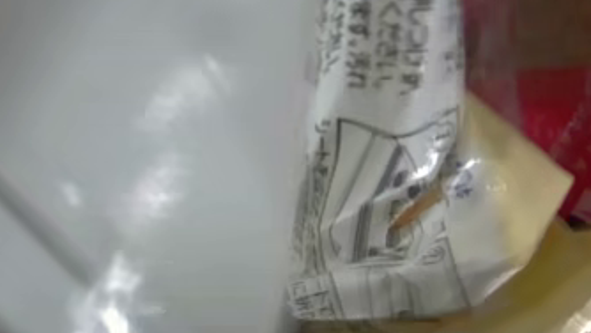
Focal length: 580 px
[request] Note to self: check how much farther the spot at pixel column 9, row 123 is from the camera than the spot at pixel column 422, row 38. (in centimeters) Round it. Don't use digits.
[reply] Two centimetres.
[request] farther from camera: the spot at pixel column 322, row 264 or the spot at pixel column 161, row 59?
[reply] The spot at pixel column 161, row 59.
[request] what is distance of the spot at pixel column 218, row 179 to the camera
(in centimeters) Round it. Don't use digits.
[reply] Fifteen centimetres.
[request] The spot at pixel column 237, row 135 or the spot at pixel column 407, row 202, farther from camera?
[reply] The spot at pixel column 237, row 135.
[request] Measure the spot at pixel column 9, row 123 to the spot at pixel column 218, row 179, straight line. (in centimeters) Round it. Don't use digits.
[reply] Five centimetres.
